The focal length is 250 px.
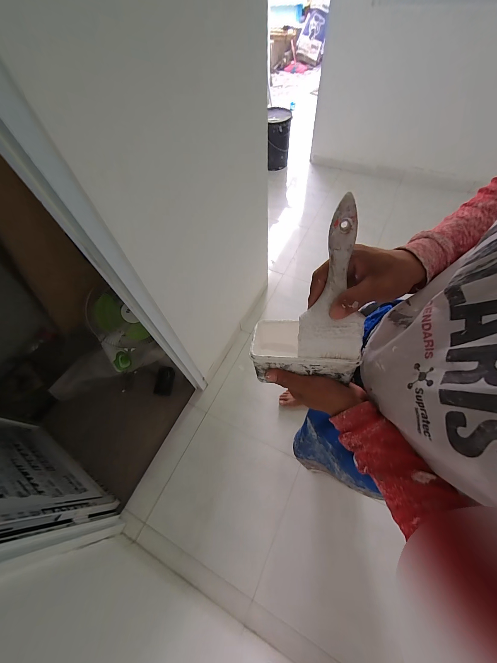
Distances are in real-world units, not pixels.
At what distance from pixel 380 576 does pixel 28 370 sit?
2.025 metres

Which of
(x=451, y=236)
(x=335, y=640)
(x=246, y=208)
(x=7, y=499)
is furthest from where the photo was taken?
(x=246, y=208)

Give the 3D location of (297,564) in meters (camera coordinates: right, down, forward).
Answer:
(0.199, 0.951, 1.027)

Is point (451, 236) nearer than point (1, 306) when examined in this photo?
Yes

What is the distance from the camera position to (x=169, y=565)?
975 mm

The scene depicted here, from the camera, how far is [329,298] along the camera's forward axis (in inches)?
11.38

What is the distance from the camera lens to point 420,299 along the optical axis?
290 millimetres

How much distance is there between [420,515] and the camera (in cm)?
26.5

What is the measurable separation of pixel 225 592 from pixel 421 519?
1071 millimetres

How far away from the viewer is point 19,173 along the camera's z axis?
1.258 ft

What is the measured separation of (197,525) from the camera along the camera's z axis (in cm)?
106.7

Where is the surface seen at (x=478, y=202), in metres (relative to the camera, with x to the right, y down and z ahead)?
(0.273, -0.154, 0.298)

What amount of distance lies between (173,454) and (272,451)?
0.464 m

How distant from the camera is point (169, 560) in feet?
3.226

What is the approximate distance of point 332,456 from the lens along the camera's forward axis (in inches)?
20.37

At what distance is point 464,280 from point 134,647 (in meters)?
1.173

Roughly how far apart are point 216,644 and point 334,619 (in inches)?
17.51

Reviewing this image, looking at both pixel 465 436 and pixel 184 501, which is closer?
pixel 465 436

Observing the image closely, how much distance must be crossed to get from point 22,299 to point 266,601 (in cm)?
189.0

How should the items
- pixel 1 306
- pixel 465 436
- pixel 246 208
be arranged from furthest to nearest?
pixel 246 208, pixel 1 306, pixel 465 436

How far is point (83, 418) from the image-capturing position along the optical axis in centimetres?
141.0

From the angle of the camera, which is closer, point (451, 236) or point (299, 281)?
point (451, 236)

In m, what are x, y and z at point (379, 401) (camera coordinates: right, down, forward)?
(0.163, 0.087, 0.312)
